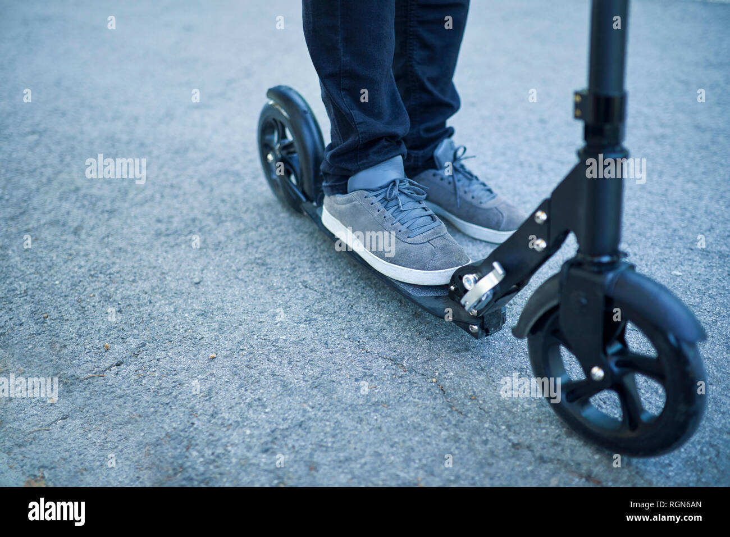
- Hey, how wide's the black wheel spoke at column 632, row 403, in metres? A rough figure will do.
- about 0.02 metres
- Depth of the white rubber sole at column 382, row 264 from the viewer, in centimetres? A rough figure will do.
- about 135 centimetres
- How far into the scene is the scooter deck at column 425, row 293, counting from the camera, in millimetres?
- about 1310 millimetres
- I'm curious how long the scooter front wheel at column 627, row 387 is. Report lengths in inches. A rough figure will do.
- about 8 inches
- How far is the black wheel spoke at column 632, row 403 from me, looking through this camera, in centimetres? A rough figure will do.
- about 107 centimetres
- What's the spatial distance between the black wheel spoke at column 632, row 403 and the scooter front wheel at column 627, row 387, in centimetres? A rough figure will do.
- about 2 centimetres
